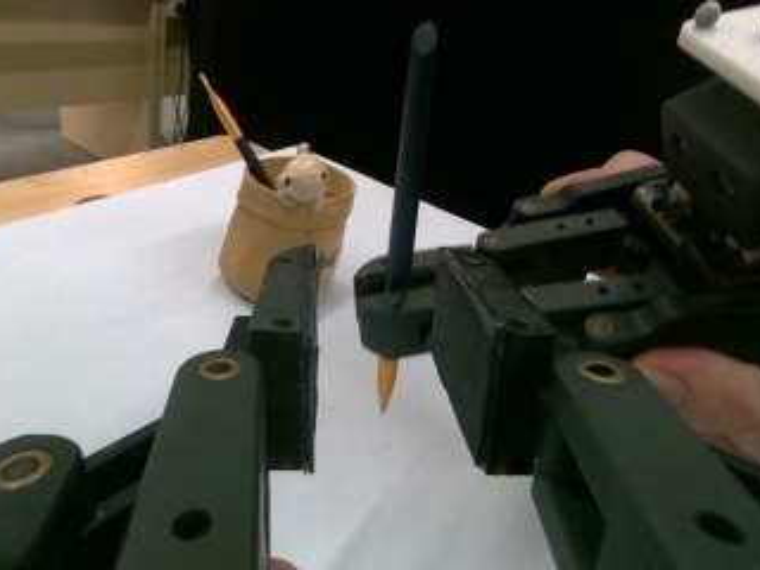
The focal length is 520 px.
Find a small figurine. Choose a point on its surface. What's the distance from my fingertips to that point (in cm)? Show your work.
Where the fingertips would meet: pixel (371, 294), depth: about 11.2 cm
Small figurine: pixel (302, 181), depth: about 28.7 cm
Forward = object depth - fingertip depth = 28.7 - 11.2 = 17.5 cm
Right of the fingertips: about -2.2 cm
Down from the fingertips: about -5.9 cm
Straight-line distance = sqrt(forward^2 + right^2 + down^2) = sqrt(17.5^2 + (-2.2)^2 + (-5.9)^2) = 18.6 cm
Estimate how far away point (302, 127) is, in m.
1.24
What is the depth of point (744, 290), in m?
0.14
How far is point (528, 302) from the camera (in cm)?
8.5
